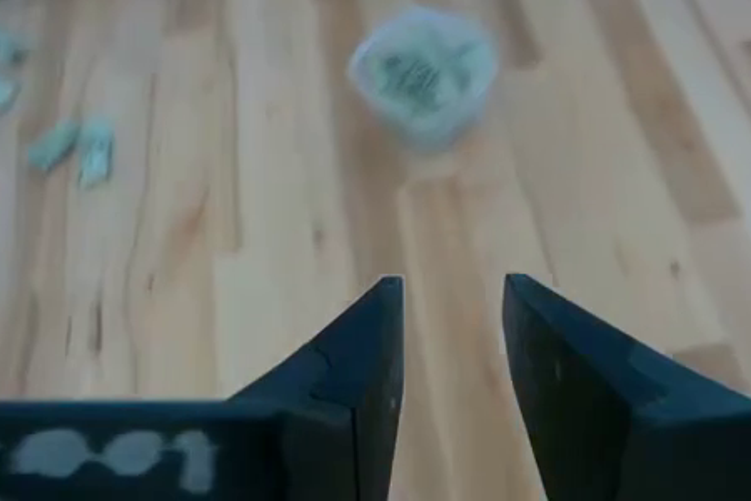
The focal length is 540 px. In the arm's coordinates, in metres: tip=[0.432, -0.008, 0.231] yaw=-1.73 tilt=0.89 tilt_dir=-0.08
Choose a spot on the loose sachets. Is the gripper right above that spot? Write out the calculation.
Loose sachets: at (95, 151)
Going straight down, the gripper lands at: (467, 446)
Error right in the image ≈ -0.277 m
Error up in the image ≈ 0.209 m
Image right, in the arm's axes = (cos(yaw), sin(yaw)) = (cos(-1.73), sin(-1.73)) = (-0.159, -0.987)
Image up, in the arm's axes = (-sin(yaw), cos(yaw)) = (0.987, -0.159)
Move = error right · image right + error up · image up = -0.277 · (-0.159, -0.987) + 0.209 · (0.987, -0.159) = (0.250, 0.240) m
Target = tip + move = (0.432, -0.008) + (0.250, 0.240) = (0.682, 0.232) m
Length of the move = √(0.250² + 0.240²) = 0.347 m
Lined up (within 0.02 m)? 0.347 ≥ 0.02, so no
